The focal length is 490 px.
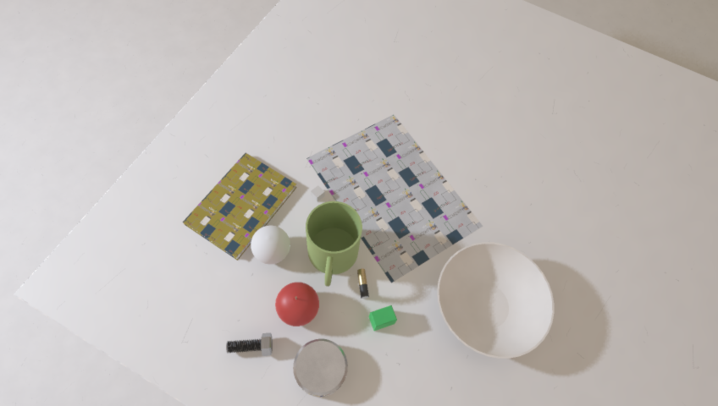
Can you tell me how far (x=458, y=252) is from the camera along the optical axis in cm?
82.4

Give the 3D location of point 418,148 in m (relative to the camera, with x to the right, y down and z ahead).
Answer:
(0.121, -0.110, 0.980)

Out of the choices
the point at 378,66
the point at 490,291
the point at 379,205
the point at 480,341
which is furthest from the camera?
the point at 378,66

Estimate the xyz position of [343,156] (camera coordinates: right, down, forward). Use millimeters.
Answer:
(-31, -93, 961)

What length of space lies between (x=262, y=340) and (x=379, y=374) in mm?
196

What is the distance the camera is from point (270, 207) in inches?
34.94

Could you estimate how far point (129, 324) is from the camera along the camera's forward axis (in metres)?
0.796

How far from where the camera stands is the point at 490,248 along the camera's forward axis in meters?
0.843

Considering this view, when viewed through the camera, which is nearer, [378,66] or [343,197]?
[343,197]

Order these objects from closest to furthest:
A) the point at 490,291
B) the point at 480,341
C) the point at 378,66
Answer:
the point at 480,341
the point at 490,291
the point at 378,66

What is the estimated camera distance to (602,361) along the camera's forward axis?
2.679 feet

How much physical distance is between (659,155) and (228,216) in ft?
2.885

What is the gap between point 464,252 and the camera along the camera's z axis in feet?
2.737

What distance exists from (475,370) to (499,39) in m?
0.745

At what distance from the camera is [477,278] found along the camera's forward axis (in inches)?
33.91

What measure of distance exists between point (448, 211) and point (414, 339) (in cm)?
25.0

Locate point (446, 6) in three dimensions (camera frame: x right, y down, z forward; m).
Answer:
(0.210, -0.471, 1.162)

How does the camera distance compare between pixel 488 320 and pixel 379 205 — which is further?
pixel 379 205

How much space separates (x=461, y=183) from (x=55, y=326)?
1406 millimetres

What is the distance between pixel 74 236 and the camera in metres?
0.856

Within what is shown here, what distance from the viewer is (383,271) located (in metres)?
0.862

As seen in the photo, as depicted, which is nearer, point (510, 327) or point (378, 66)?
point (510, 327)

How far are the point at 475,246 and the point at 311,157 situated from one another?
14.09 inches
